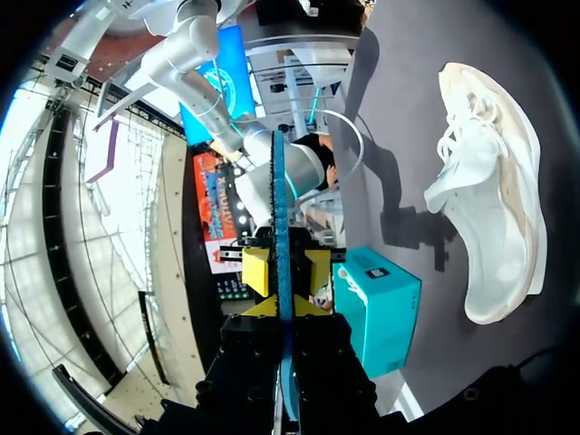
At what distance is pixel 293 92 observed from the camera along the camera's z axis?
2.00 m

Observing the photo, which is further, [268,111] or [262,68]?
[268,111]

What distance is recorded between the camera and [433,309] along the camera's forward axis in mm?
280

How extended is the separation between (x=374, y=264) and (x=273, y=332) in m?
0.50

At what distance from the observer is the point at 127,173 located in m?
3.68

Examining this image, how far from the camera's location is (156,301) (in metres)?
4.59

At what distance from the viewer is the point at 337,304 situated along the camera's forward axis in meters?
0.72

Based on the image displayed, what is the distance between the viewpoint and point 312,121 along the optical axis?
14.953 feet

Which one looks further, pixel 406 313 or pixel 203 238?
pixel 203 238

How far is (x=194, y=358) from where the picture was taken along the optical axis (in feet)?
14.86

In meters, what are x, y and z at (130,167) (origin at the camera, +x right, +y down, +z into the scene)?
(-4.297, -1.507, 3.783)

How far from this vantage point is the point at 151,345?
3859 mm

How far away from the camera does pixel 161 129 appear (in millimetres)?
4479

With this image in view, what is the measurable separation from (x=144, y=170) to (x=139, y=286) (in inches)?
138.92

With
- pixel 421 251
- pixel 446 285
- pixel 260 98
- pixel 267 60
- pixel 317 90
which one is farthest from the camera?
pixel 260 98

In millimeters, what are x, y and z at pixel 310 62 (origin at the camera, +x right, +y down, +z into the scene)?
(234, -1665, 1469)

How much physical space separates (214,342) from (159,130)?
24.488 feet

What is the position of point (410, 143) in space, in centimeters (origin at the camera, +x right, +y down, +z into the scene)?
(25.1, -16.0, 30.8)

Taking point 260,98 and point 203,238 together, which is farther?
point 203,238

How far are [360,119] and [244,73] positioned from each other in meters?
1.23

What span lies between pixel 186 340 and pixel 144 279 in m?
2.32

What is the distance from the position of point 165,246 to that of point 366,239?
588.0 cm

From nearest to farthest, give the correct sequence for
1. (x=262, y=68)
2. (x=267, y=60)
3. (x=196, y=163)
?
(x=267, y=60)
(x=262, y=68)
(x=196, y=163)
